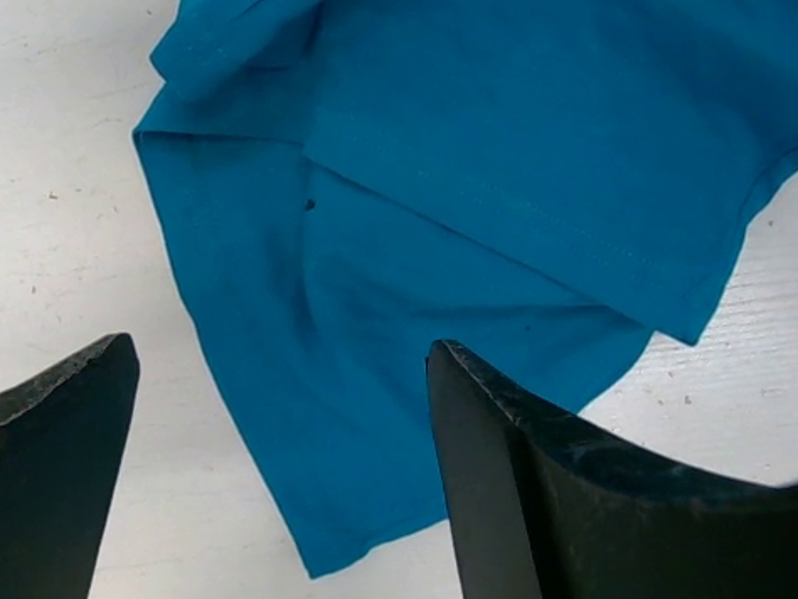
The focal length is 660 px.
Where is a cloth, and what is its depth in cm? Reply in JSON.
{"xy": [485, 108], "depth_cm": 22.6}
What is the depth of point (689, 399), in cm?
25.3
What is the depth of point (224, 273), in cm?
27.2
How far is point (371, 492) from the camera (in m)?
0.277
